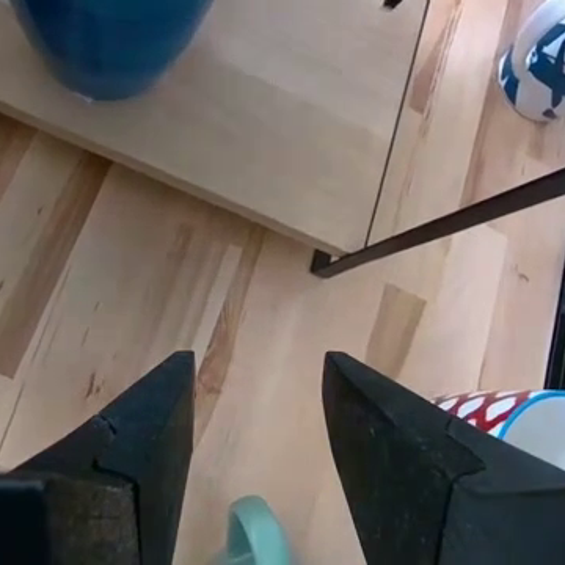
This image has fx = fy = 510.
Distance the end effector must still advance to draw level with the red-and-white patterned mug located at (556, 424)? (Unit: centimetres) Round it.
about 10 cm
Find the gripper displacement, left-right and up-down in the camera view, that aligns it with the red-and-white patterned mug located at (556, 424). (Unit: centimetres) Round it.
right by 14 cm; down by 8 cm
